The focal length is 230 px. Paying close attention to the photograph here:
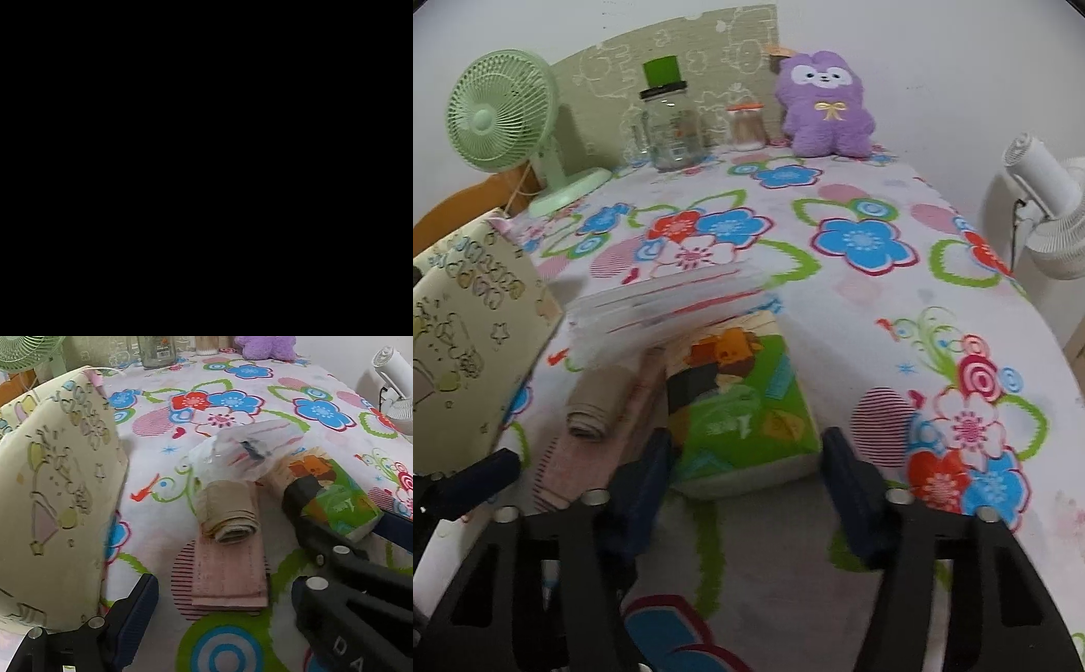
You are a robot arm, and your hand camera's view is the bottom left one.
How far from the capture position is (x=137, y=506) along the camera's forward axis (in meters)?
0.166

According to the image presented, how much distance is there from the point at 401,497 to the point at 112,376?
0.551 metres

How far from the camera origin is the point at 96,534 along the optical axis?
12.4cm

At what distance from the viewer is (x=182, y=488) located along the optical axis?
0.173 metres

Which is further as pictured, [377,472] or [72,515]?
[377,472]

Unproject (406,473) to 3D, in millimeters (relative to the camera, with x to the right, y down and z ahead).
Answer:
(205, -36, 168)

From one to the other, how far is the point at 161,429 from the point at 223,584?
180mm

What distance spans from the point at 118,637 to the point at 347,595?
78 millimetres

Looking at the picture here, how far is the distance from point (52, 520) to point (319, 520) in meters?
0.134

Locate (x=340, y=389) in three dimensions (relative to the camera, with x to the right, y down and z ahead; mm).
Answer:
(220, -197, 301)

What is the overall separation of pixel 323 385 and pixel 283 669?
1.288 feet

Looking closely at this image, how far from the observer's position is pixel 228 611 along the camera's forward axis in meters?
0.112

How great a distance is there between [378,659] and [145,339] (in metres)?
0.519

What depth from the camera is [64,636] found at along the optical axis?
0.067 metres

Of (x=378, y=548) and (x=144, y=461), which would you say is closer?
(x=378, y=548)

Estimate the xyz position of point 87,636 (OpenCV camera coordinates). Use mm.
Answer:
(-44, 47, 65)

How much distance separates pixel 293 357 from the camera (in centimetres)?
40.2

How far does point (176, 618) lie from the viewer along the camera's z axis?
0.366 feet

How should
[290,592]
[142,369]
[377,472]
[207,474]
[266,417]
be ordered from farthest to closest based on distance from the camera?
[142,369]
[266,417]
[377,472]
[207,474]
[290,592]

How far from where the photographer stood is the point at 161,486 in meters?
0.177

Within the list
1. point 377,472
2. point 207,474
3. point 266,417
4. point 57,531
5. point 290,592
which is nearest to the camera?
point 57,531

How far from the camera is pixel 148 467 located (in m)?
0.193

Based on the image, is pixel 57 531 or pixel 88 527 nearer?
pixel 57 531
